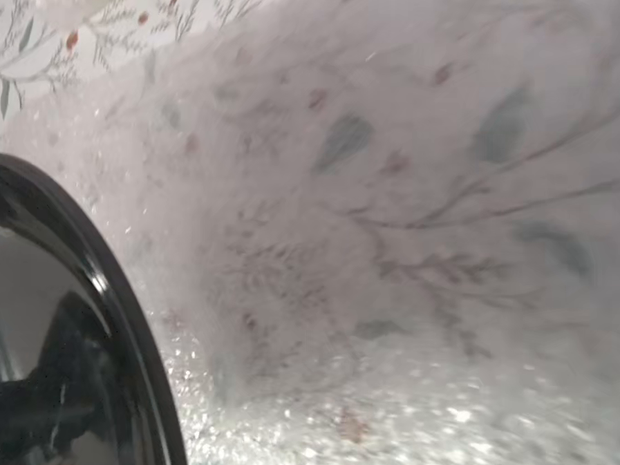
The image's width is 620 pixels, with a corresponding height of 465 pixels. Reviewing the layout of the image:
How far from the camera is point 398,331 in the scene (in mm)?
202

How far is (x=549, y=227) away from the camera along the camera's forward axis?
18.9 cm

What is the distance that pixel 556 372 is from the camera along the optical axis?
0.591 ft

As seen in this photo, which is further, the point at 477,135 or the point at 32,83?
the point at 32,83

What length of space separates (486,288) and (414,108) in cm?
7.5

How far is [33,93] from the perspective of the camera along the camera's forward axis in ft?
1.152

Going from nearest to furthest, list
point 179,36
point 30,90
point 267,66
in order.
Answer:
point 267,66 → point 179,36 → point 30,90

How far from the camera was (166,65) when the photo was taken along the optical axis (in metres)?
0.286

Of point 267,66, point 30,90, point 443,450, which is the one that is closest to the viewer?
point 443,450

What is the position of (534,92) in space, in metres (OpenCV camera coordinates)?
(0.077, -0.047, 0.199)

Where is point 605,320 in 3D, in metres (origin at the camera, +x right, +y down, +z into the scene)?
(0.090, 0.027, 0.178)

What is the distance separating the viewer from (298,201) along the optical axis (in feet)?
0.756

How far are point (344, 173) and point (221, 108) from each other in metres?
0.085

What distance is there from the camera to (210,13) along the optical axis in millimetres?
277

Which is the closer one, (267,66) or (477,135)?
(477,135)

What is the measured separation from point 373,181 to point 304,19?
91 millimetres

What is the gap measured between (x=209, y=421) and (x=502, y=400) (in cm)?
12.8

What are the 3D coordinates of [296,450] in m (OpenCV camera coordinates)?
(-0.007, 0.091, 0.209)

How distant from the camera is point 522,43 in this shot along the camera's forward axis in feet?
0.668

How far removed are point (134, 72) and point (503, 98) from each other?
218 mm

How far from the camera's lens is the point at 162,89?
0.935 ft

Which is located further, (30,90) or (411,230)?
(30,90)
